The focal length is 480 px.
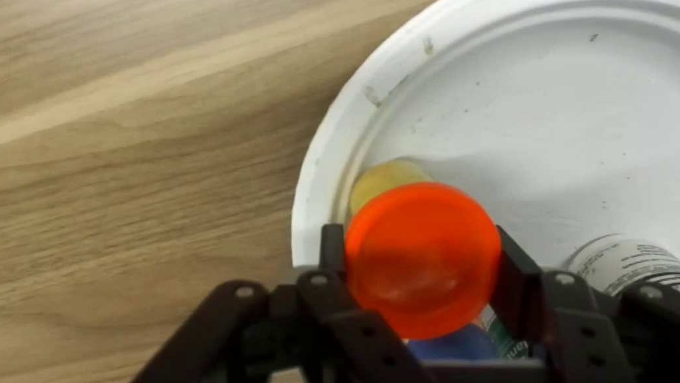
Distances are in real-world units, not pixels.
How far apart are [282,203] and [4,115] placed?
12.5 centimetres

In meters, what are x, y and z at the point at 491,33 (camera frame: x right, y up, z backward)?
(0.054, 0.057, -0.175)

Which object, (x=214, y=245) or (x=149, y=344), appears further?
(x=149, y=344)

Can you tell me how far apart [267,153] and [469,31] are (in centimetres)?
9.4

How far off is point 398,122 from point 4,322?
222mm

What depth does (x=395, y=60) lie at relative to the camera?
0.559 ft

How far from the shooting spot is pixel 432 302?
0.511 ft

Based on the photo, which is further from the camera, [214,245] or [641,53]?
[214,245]

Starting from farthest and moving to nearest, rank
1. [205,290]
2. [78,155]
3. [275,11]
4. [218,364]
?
[205,290] → [78,155] → [275,11] → [218,364]

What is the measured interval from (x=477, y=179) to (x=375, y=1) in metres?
0.085

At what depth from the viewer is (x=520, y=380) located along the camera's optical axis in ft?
0.306

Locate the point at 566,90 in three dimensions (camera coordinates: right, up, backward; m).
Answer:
(0.089, 0.040, -0.194)

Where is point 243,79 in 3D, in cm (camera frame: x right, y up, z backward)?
(-4.0, 4.6, -19.5)

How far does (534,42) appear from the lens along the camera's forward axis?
0.184 meters

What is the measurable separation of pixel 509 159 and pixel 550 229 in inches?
1.56

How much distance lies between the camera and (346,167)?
0.618 ft

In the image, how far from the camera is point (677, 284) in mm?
173

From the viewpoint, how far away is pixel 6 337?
0.244 meters

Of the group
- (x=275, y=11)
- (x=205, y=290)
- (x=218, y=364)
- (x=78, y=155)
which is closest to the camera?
(x=218, y=364)

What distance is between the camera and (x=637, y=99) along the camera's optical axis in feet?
0.639

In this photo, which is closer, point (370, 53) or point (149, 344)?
point (370, 53)

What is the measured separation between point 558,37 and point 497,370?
0.138m

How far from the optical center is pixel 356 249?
0.494 ft
